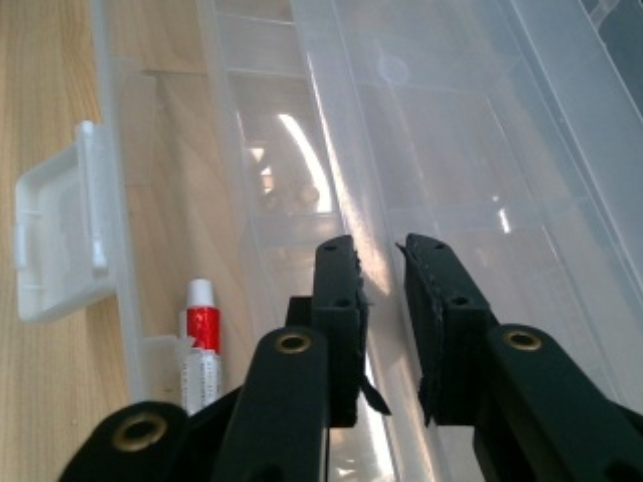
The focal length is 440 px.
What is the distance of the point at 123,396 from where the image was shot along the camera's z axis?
8.94 inches

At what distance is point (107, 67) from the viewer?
0.185 metres

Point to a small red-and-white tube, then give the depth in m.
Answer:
[199,348], 0.226 m

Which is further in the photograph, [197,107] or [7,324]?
[197,107]

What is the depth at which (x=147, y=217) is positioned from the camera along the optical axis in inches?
10.63

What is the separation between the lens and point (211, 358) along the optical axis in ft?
0.739

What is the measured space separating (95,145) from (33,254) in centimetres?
5.5

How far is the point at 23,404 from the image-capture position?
0.694ft

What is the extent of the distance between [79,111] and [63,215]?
13.0 cm

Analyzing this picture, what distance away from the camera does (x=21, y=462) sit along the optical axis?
20.2cm

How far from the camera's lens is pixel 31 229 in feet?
0.626

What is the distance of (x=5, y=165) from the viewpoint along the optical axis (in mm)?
254

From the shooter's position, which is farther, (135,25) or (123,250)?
(135,25)

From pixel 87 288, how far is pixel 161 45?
23.2cm

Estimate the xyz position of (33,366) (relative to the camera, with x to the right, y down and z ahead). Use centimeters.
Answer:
(-14.0, 6.1, 21.9)

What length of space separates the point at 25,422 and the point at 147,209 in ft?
0.412

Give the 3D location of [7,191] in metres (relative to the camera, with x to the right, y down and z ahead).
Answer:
(-0.174, -0.027, 0.249)

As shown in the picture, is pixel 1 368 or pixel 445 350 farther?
pixel 1 368
